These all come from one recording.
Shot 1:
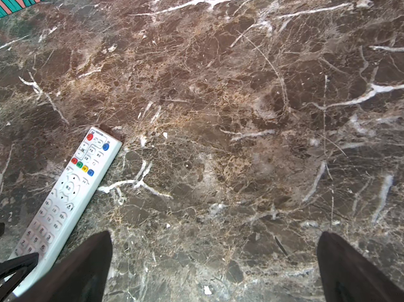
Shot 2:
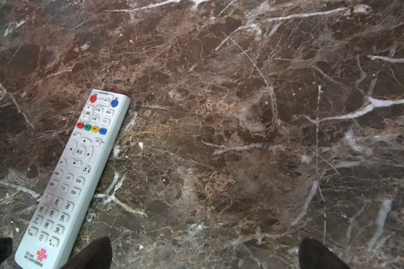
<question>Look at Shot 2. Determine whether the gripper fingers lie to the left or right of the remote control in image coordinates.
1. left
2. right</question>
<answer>2.</answer>
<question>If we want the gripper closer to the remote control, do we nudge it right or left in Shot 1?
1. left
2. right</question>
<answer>1.</answer>
